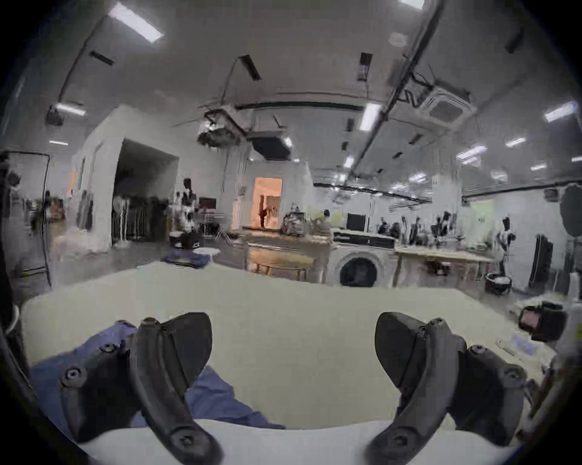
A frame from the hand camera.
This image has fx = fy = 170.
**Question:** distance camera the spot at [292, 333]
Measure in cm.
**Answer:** about 47.5cm

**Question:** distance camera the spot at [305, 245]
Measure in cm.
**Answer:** about 159.2cm

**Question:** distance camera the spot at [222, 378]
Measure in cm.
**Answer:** about 26.3cm

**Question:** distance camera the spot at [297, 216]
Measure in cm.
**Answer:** about 169.8cm

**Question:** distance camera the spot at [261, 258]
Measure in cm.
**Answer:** about 185.4cm

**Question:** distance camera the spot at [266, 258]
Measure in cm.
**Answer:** about 186.9cm

